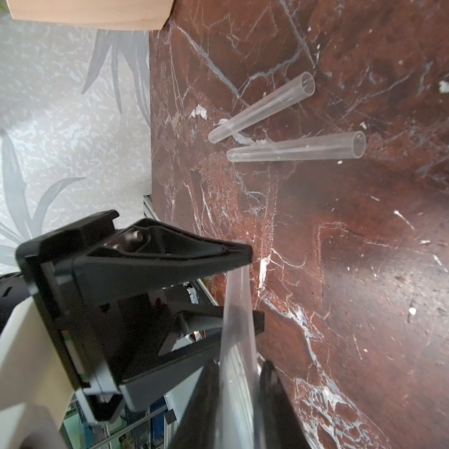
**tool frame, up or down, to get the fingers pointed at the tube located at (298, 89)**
up

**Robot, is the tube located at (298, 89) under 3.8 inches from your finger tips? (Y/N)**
N

